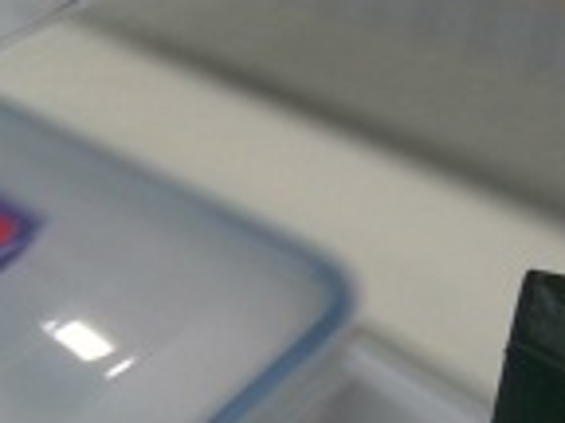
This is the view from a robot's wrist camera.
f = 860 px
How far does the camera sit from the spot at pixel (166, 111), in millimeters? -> It's about 368 mm away.
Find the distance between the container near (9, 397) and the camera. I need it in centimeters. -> Maybe 17.5 cm.
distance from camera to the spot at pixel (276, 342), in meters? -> Around 0.190 m.
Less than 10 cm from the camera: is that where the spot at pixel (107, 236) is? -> No
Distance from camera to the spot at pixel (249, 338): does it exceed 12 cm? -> Yes
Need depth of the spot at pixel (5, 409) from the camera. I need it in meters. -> Close to 0.173 m.
